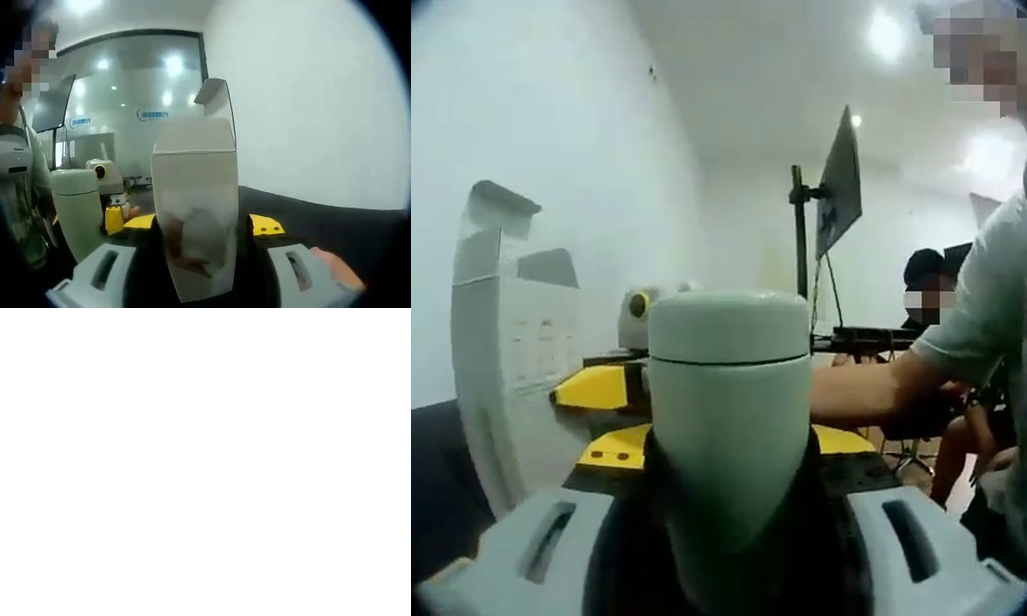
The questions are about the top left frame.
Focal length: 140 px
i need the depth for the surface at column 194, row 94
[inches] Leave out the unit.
41.4
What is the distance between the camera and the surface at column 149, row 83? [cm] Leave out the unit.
92.8
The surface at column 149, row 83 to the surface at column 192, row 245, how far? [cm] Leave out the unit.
114.6
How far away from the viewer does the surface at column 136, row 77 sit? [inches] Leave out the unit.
35.0
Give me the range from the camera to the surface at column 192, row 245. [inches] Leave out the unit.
3.3
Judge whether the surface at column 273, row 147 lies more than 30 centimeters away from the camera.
yes
